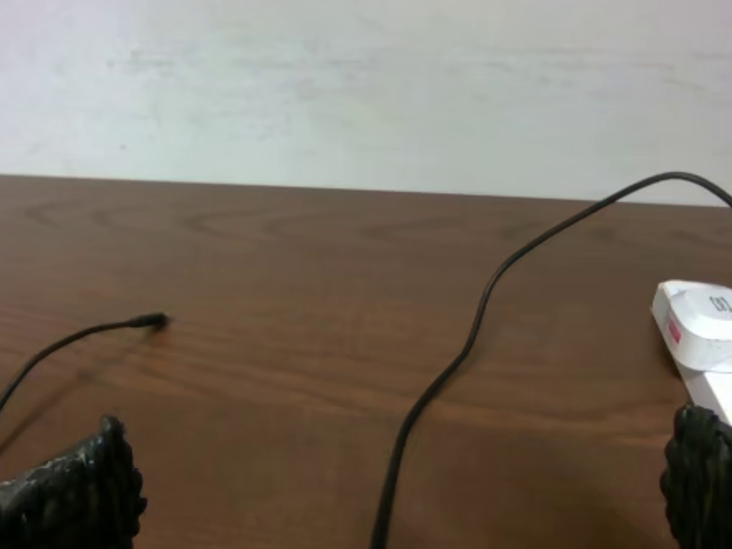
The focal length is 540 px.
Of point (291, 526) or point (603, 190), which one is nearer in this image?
point (291, 526)

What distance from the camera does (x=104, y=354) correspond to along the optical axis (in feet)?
1.297

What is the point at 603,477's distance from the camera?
0.281m

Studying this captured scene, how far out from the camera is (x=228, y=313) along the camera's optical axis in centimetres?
43.0

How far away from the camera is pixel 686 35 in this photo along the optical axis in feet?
1.579

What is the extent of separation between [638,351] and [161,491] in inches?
12.41

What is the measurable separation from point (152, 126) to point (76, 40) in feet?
0.387

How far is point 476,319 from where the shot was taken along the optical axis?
395 mm

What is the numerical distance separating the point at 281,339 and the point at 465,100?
32.3cm

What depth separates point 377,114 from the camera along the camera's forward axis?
0.583 m

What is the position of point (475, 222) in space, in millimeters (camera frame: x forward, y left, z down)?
(546, -112, -53)

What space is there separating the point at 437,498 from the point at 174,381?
194 mm

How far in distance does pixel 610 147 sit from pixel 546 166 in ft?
0.218

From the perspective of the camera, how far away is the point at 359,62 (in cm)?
55.9

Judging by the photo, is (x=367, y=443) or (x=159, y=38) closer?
(x=367, y=443)

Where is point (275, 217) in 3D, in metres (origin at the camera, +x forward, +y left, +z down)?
(0.577, 0.096, -0.061)

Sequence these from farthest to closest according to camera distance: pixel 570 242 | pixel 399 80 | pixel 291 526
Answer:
pixel 399 80 > pixel 570 242 > pixel 291 526

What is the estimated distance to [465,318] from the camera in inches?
16.06

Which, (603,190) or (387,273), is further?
(603,190)

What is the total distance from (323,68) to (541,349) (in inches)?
14.81

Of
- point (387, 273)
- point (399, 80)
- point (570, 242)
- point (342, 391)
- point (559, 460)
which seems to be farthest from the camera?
point (399, 80)

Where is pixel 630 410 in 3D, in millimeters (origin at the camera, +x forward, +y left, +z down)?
(319, -162, 83)

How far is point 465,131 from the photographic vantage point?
0.571 m
